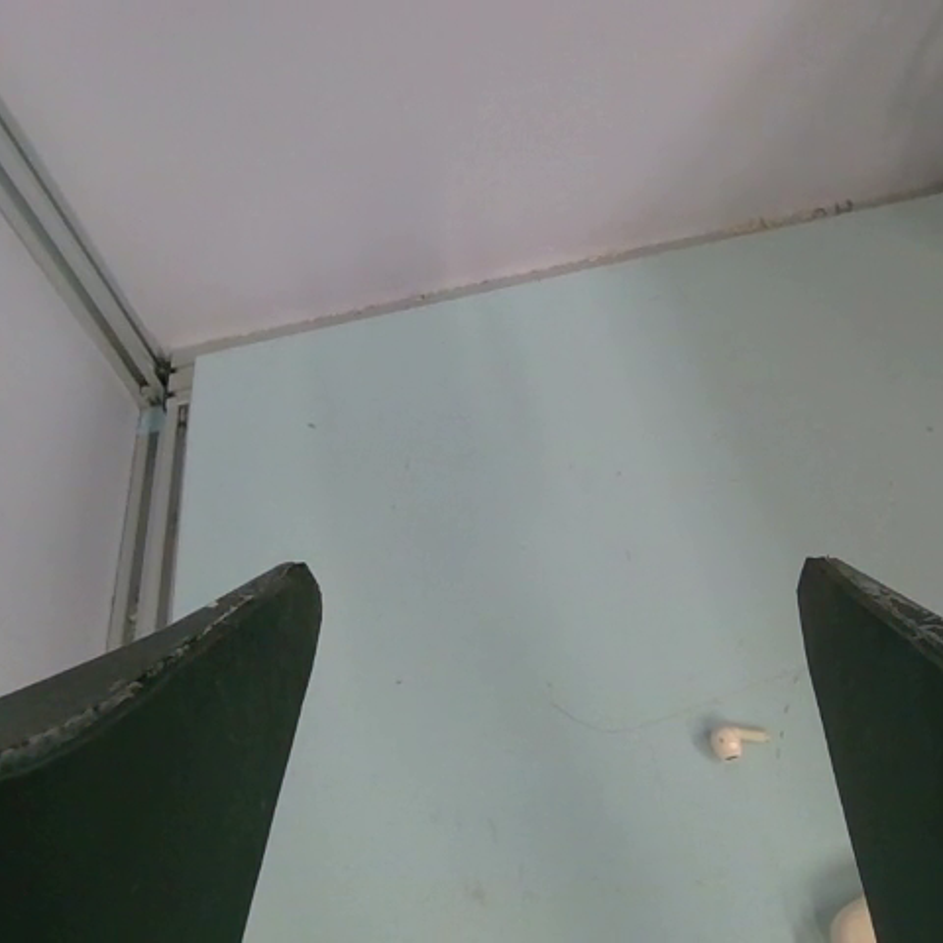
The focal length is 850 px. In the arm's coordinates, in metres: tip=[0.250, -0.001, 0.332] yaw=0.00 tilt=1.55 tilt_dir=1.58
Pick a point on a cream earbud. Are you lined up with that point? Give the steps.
Cream earbud: pixel (727, 737)
Where the gripper would land if lowered vertically: (642, 936)
Error right in the image ≈ 0.051 m
Error up in the image ≈ 0.093 m
Image right, in the arm's axes = (cos(yaw), sin(yaw)) = (cos(0.00), sin(0.00)) = (1.000, 0.000)
Image up, in the arm's axes = (-sin(yaw), cos(yaw)) = (0.000, 1.000)
Move = error right * image right + error up * image up = 0.051 * (1.000, 0.000) + 0.093 * (0.000, 1.000) = (0.051, 0.093) m
Goal = tip + move = (0.250, -0.001) + (0.051, 0.093) = (0.301, 0.092) m
Length of the move = sqrt(0.051^2 + 0.093^2) = 0.106 m
Lined up (within 0.02 m)? 0.106 >= 0.02, so no
